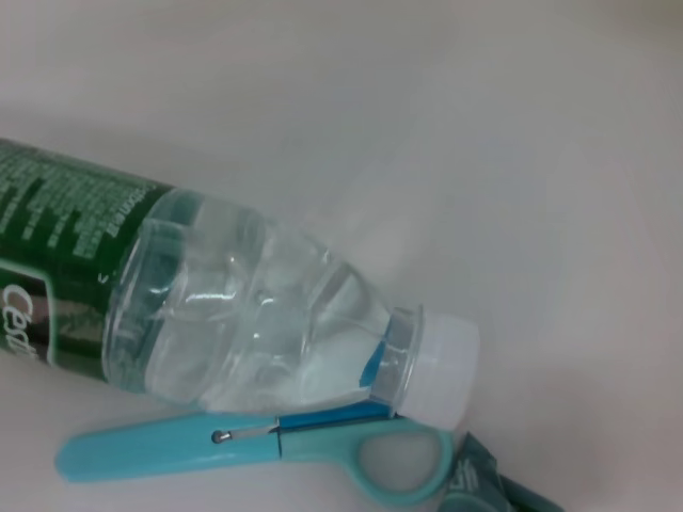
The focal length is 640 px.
Input: Distance between the spot at 21,34 and the scissors at 256,448 please
I need it in cm.
Output: 18.0 centimeters
Input: need distance the spot at 90,284 to the bottle at 224,304
I need it in cm.
Output: 3.3 centimeters
Input: Which is the closer of the two, the scissors at 256,448 or the bottle at 224,304?
Output: The bottle
Input: How far is the spot at 137,147 to the spot at 229,84? I need it in cm.
Output: 4.2 centimeters
Input: please estimate depth for the spot at 229,84
I need it in cm.
Output: 24.6 centimeters
Input: Calculate the distance from the spot at 152,31 to the spot at 185,74. I need it in cm.
Output: 2.3 centimeters
Input: Give the depth of the spot at 541,382 relative to the camera. I need it in cm.
Output: 21.6 centimeters
